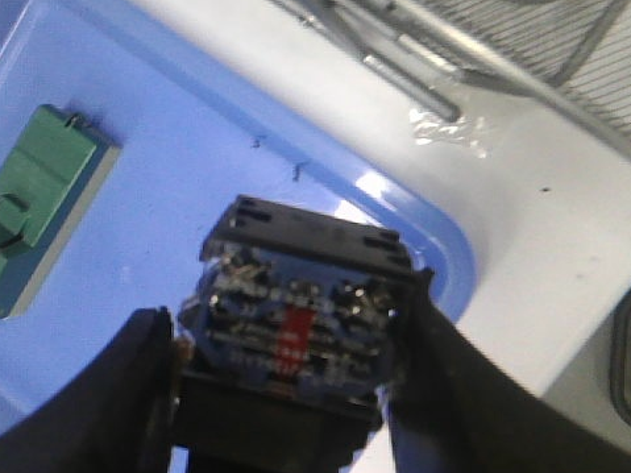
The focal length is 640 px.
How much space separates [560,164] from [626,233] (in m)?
0.05

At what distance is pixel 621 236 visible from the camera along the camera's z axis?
1.081 ft

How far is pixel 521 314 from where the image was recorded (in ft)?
1.12

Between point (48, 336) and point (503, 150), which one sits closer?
point (503, 150)

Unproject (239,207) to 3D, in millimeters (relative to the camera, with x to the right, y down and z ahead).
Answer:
(-15, -6, 123)

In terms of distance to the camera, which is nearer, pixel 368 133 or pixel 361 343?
pixel 361 343

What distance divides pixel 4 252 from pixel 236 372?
0.906 feet

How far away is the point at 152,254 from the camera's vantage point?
0.37m

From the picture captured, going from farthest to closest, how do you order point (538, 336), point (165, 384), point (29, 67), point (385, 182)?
point (29, 67)
point (538, 336)
point (385, 182)
point (165, 384)

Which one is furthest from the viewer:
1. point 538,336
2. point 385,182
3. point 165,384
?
point 538,336

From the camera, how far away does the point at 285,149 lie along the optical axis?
33.9 cm

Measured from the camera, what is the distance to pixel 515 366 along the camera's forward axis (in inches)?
13.48

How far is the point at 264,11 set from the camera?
0.35 meters

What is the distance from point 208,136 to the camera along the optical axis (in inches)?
14.16

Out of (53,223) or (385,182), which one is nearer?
(385,182)

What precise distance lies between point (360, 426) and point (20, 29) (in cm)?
35.8

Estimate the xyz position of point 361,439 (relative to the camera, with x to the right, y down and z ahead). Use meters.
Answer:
(0.008, 0.033, 0.110)

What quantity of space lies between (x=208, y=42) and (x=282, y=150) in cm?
7.9

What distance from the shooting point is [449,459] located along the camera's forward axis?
89 millimetres

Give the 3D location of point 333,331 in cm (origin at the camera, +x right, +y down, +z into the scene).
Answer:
(0.3, 1.6, 10.9)

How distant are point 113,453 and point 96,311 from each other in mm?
318

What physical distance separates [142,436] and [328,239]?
0.05 metres

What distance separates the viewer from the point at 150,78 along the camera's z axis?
364 mm
